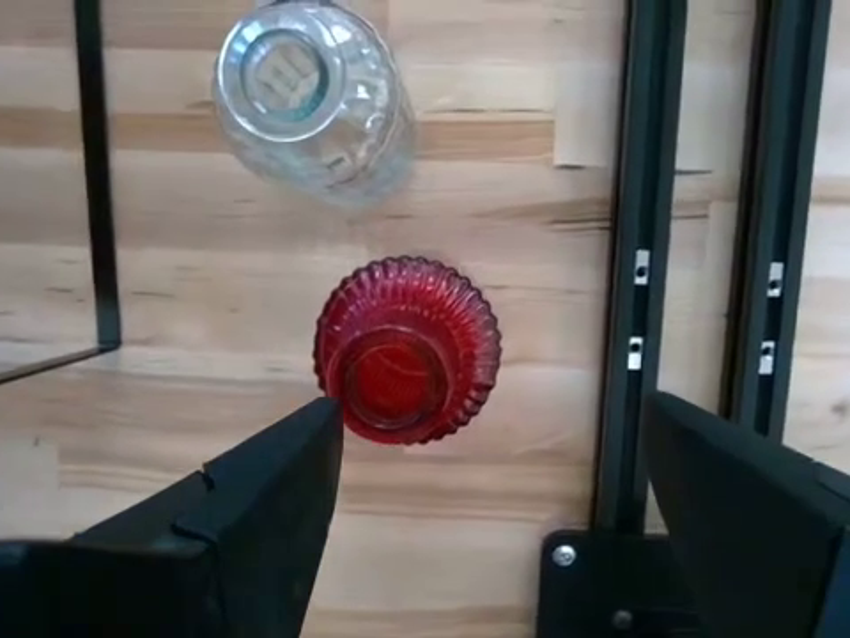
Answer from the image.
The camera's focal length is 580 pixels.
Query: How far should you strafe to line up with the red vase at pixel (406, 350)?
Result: Left by 1.9 cm
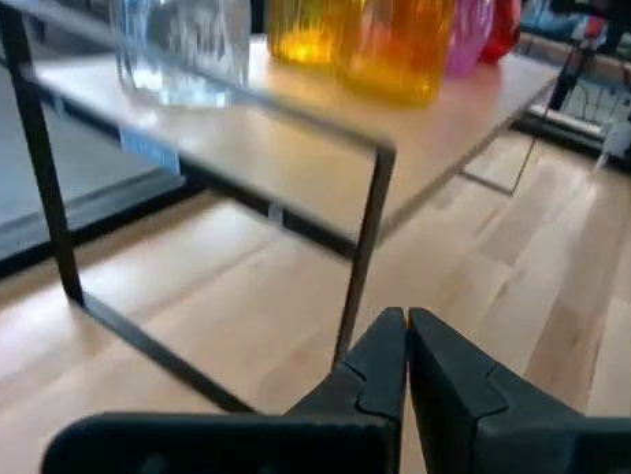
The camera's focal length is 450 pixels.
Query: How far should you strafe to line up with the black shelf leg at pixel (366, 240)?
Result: Left by 1.1 cm
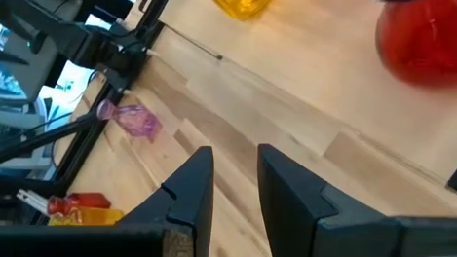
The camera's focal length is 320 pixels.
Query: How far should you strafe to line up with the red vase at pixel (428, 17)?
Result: Right by 10.0 cm
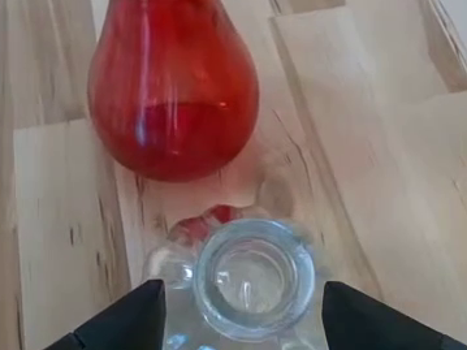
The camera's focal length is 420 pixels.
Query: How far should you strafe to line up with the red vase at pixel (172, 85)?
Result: Left by 2.3 cm
